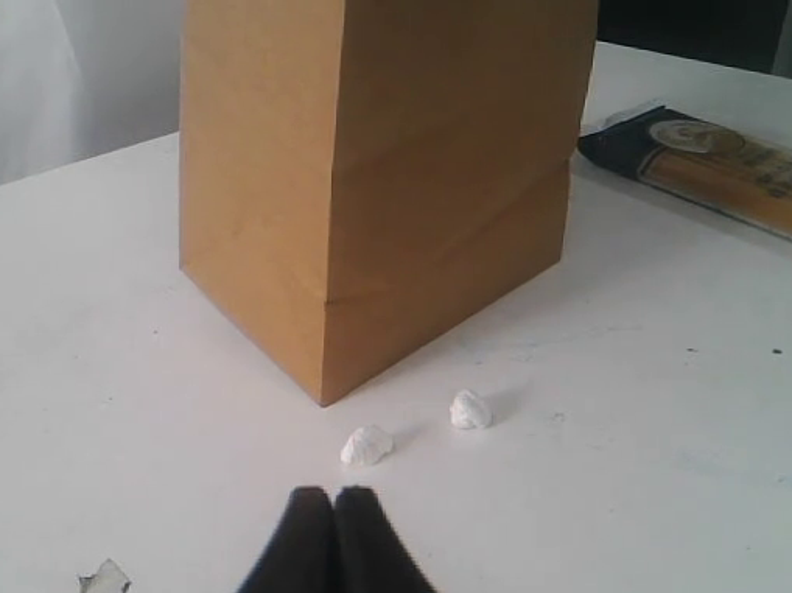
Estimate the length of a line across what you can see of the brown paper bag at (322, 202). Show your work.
Physical size ≈ 23.2 cm
Edges: (182, 202), (565, 202)
Size in pixels = 565 - 182 = 383 px
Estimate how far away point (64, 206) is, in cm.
67.1
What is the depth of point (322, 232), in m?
0.348
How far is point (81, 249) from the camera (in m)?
0.597
